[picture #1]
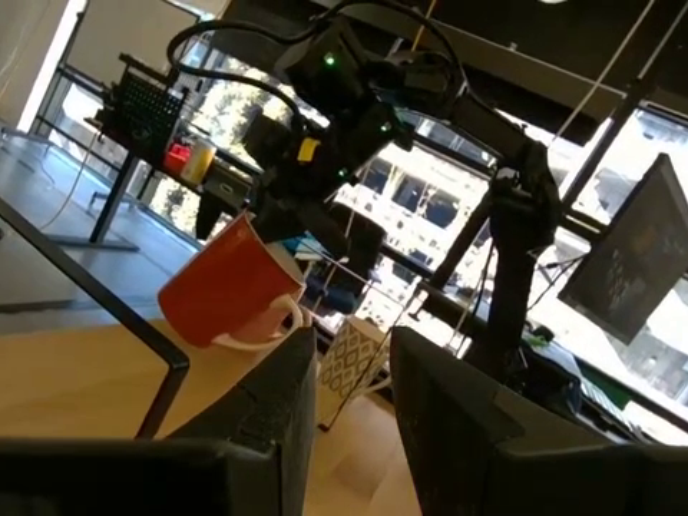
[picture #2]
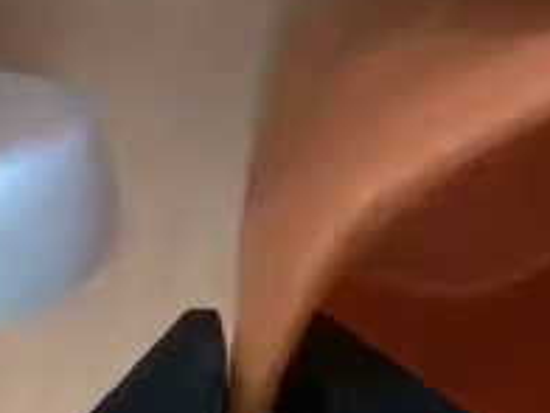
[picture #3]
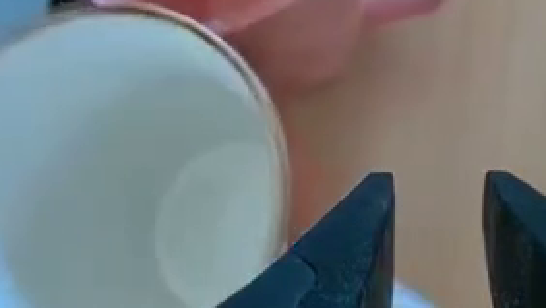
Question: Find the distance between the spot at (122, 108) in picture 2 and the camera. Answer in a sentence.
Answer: The camera is separated from the spot at (122, 108) in picture 2 by 180 millimetres.

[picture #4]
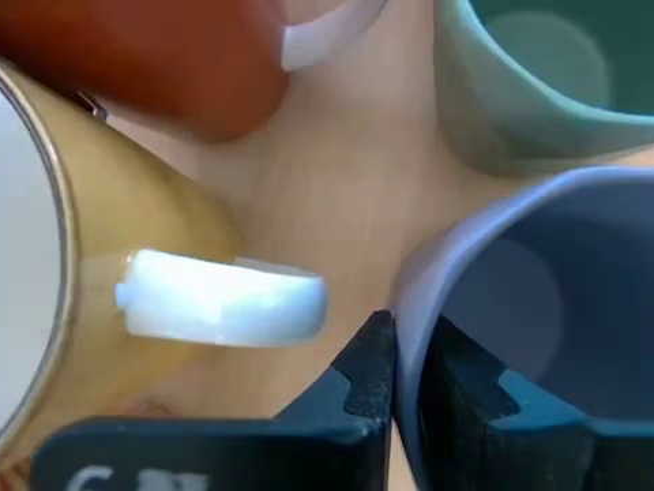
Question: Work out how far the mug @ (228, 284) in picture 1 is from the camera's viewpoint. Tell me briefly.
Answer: The depth of the mug @ (228, 284) in picture 1 is 427 millimetres.

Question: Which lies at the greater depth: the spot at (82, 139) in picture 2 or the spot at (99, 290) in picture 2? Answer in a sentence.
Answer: Seen from the camera, of the spot at (82, 139) in picture 2 and the spot at (99, 290) in picture 2 the further one is the spot at (99, 290) in picture 2.

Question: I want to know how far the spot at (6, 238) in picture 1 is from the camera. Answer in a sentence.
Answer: From the look of it, the spot at (6, 238) in picture 1 is 2224 millimetres from the camera.

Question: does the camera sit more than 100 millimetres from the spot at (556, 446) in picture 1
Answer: no

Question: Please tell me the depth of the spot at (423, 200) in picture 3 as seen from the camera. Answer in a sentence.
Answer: The depth of the spot at (423, 200) in picture 3 is 241 millimetres.

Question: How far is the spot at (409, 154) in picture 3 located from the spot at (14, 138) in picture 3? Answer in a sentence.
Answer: As the crow flies, the spot at (409, 154) in picture 3 to the spot at (14, 138) in picture 3 is 141 millimetres.

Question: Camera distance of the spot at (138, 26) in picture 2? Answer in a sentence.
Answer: The z-distance from the camera to the spot at (138, 26) in picture 2 is 174 millimetres.

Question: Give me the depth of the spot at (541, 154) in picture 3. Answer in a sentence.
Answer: Measured from the camera, the spot at (541, 154) in picture 3 is 232 millimetres away.

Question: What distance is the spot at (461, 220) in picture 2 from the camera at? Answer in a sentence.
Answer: The range from the camera to the spot at (461, 220) in picture 2 is 178 millimetres.

